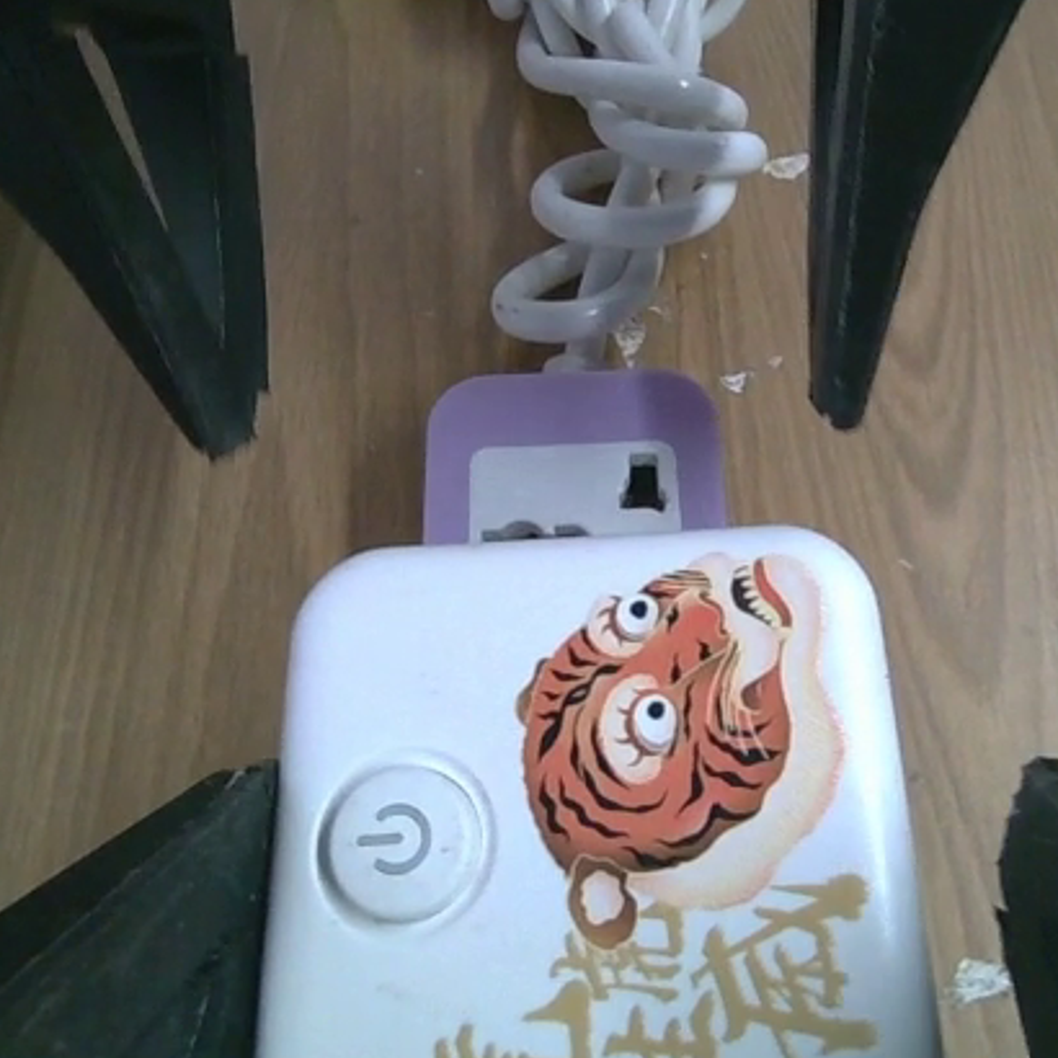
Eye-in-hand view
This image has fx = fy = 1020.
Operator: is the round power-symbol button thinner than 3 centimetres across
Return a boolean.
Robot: True
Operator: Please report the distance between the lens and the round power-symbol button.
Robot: Depth: 8.4 centimetres.
